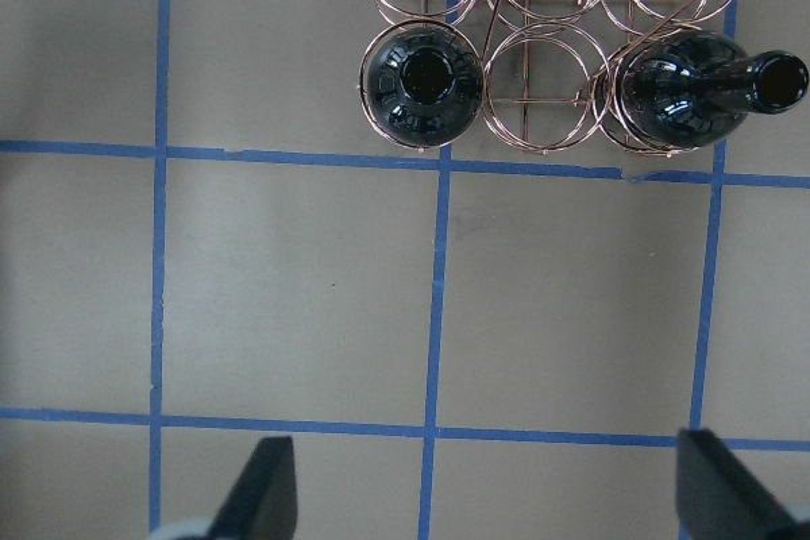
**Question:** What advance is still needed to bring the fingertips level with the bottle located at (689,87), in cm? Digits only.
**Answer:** 20.5

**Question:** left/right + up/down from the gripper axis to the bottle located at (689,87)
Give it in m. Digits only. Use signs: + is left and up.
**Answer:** [-0.132, 0.113]

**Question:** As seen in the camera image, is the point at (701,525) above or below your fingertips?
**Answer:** below

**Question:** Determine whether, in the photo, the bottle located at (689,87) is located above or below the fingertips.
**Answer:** above

